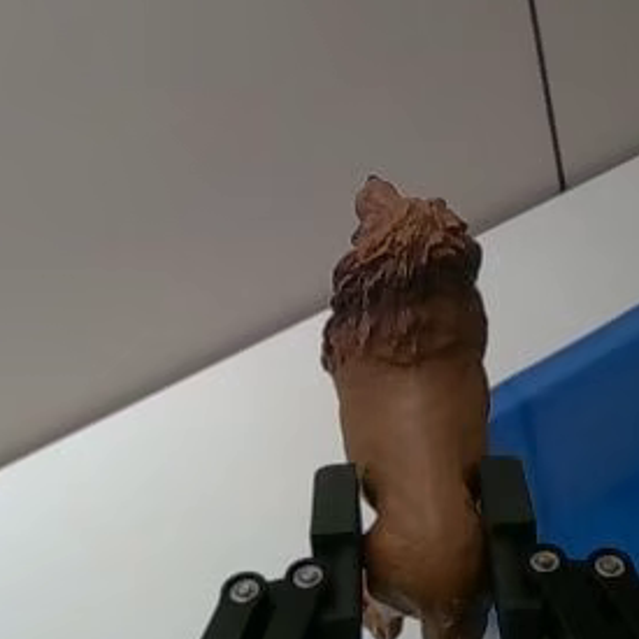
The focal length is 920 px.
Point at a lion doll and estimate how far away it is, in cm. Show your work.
Position in the image: (410, 412)
Endpoints: (342, 430), (486, 426)
Span in pixels = √((486 - 342)² + (430 - 426)²) = 144 px
Real span ≈ 2.8 cm
Depth = focal length · real span / span in pixels = 920 · 2.8 / 144 = 17.9 cm
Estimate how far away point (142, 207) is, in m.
0.492
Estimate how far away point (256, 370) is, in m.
0.511
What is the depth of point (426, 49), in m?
0.545
